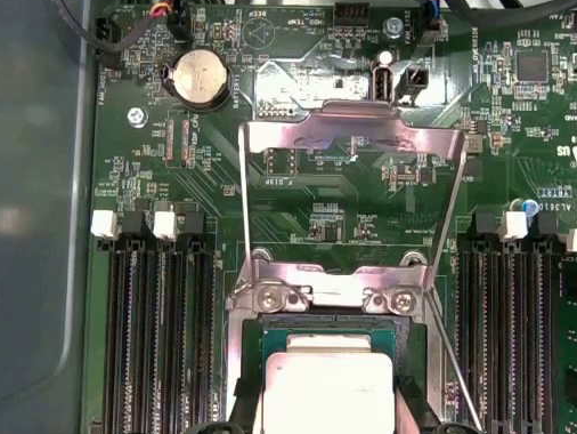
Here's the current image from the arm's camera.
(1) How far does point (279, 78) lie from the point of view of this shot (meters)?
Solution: About 0.167 m.
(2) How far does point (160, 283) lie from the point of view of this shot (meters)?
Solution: About 0.162 m.
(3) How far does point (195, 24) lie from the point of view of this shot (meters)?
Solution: About 0.170 m.
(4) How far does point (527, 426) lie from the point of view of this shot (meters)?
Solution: About 0.155 m.
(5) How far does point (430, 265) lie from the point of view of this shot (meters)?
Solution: About 0.162 m.
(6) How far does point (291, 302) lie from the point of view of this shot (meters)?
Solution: About 0.159 m.
